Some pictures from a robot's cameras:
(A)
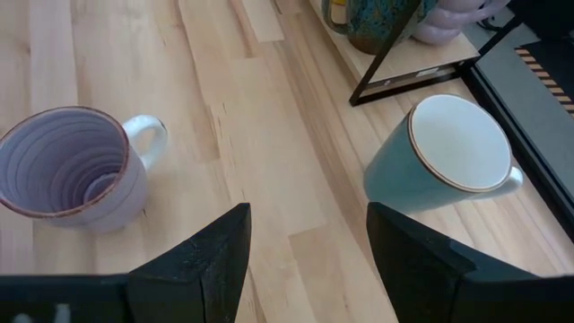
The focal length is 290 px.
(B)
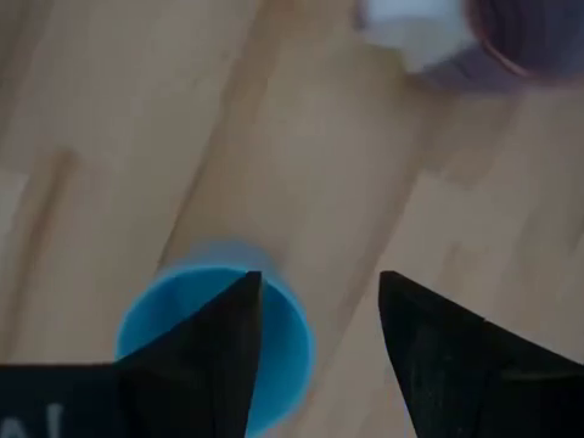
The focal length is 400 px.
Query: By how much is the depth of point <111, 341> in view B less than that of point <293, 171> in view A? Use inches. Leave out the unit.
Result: 3.0
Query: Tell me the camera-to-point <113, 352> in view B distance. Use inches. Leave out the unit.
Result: 10.4
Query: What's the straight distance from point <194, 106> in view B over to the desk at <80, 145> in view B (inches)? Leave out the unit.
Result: 2.9
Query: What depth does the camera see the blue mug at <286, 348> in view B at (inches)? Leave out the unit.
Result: 8.0
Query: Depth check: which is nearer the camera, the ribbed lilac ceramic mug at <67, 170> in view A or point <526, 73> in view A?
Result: ribbed lilac ceramic mug at <67, 170> in view A
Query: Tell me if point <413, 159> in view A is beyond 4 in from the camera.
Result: yes
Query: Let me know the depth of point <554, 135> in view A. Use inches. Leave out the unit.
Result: 60.4
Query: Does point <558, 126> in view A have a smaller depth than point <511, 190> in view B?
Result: no
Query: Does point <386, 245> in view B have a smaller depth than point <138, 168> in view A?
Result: no
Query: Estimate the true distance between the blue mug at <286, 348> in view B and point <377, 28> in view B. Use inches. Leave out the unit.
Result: 6.5
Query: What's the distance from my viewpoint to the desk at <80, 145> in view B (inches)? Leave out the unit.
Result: 9.5
